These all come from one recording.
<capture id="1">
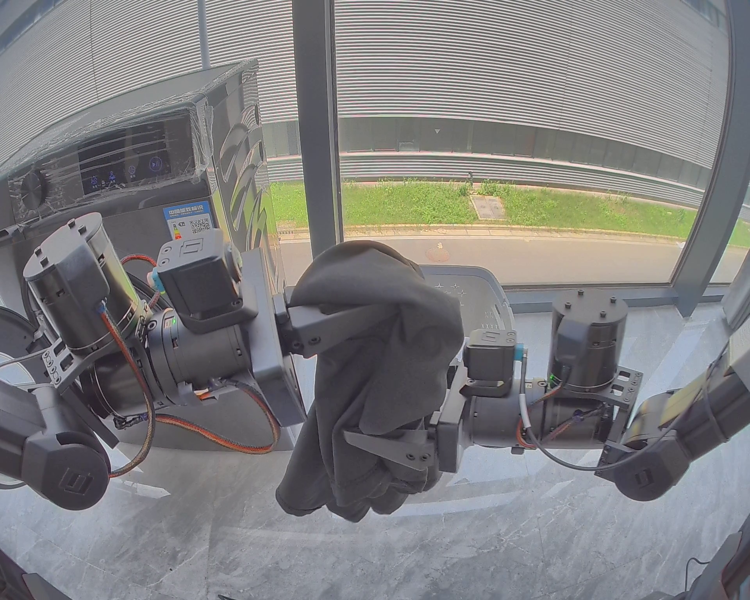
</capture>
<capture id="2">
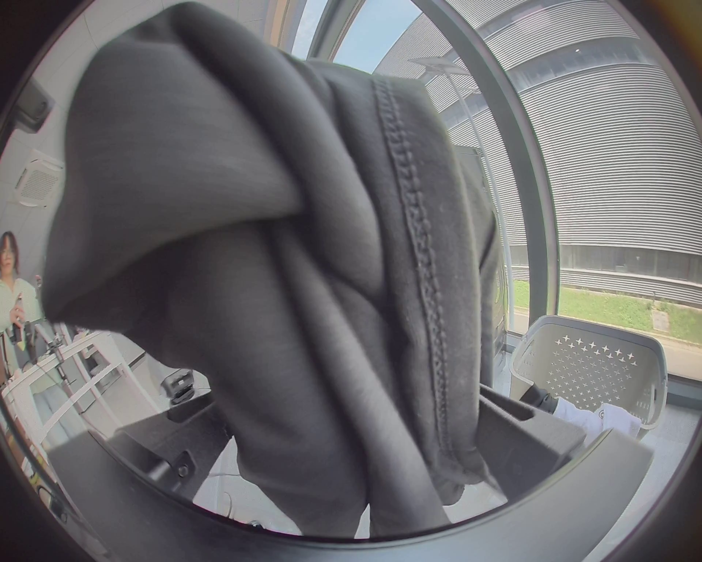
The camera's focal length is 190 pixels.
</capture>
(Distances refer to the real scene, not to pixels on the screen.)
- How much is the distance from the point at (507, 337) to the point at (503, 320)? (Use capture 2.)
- 12.7 centimeters
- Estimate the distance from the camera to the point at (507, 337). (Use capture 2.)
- 60.6 centimeters
